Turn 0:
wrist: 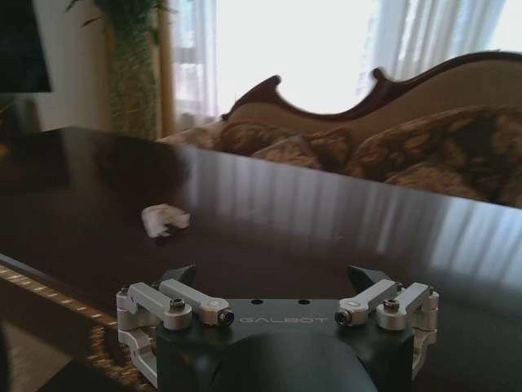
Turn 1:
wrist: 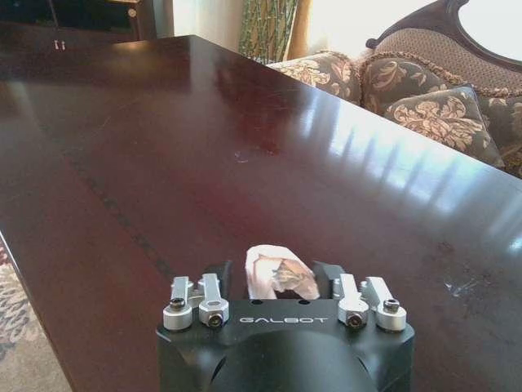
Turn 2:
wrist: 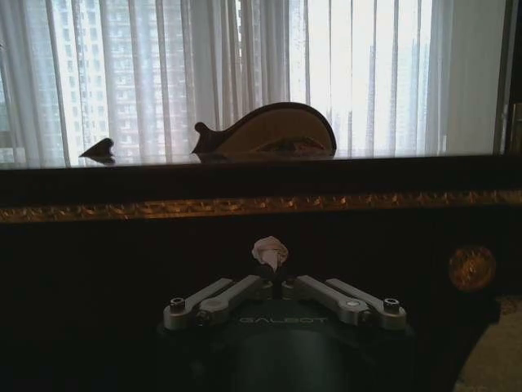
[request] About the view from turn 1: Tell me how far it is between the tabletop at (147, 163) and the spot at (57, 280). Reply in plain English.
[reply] About 0.5 ft apart.
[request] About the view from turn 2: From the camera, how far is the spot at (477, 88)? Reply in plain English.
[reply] It's 5.8 ft away.
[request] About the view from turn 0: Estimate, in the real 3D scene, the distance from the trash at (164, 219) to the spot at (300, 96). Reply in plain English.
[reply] Just about 7.1 ft.
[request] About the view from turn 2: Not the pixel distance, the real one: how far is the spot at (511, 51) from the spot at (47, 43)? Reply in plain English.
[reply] Best guess: 9.3 ft.
